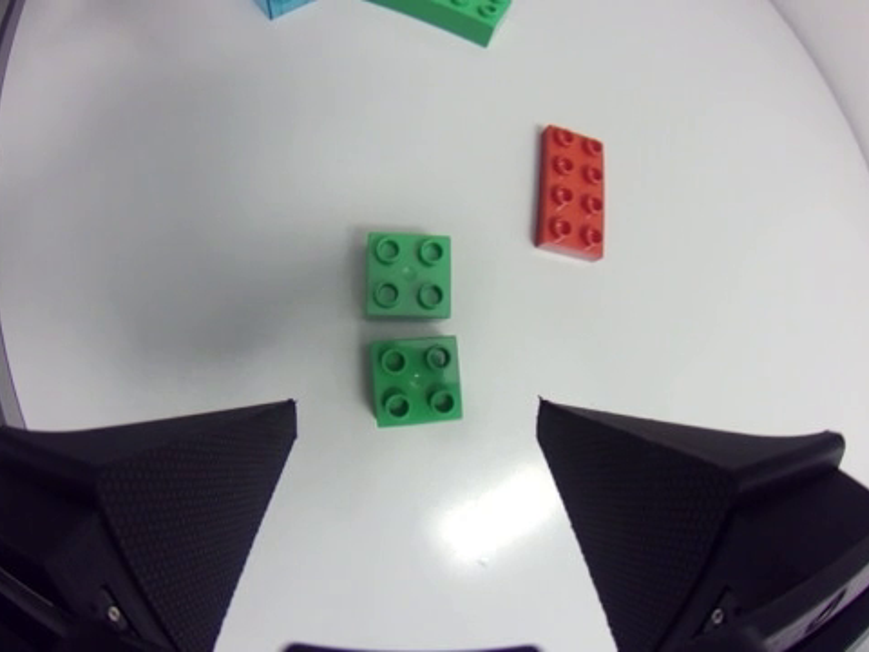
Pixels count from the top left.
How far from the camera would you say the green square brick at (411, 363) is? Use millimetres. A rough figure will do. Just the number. 146
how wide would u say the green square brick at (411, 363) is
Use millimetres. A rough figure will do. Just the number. 31
